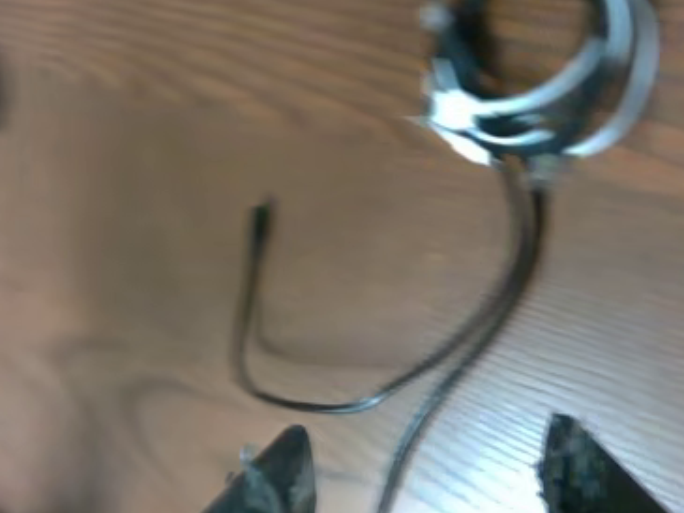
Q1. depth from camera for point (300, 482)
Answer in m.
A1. Roughly 0.079 metres

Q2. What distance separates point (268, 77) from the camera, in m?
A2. Roughly 0.394 metres

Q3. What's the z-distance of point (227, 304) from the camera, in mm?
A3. Roughly 402 millimetres

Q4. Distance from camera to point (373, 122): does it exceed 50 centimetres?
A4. No

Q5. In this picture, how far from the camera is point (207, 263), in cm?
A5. Roughly 41.7 centimetres

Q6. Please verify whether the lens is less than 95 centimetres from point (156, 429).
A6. Yes

